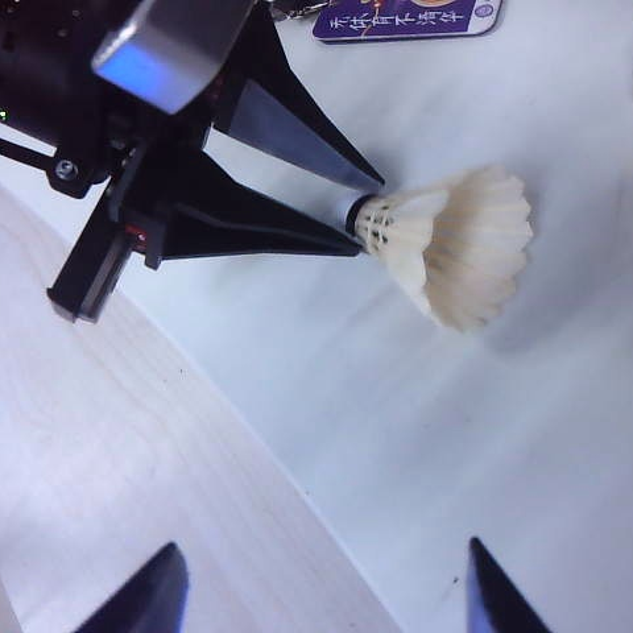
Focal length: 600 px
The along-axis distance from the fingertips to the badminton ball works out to 16.1 cm.
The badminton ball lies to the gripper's right.
